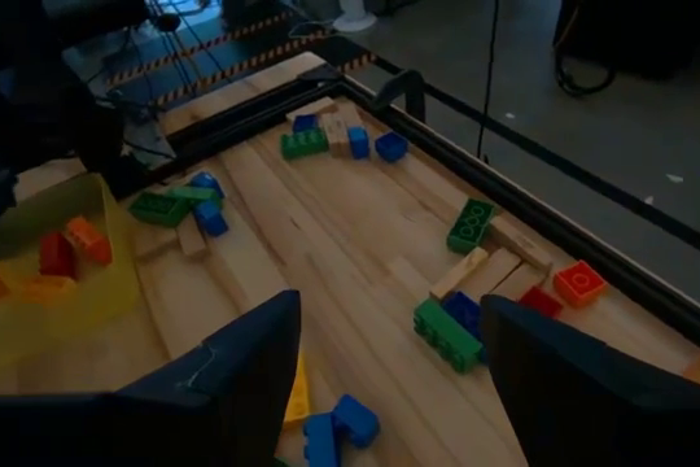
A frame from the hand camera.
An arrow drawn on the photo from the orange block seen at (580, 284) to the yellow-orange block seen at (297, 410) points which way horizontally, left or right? left
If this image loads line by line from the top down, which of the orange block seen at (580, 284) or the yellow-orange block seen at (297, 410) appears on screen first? the orange block
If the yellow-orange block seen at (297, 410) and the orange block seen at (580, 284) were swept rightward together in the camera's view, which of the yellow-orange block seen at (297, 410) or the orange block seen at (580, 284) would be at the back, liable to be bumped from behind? the yellow-orange block
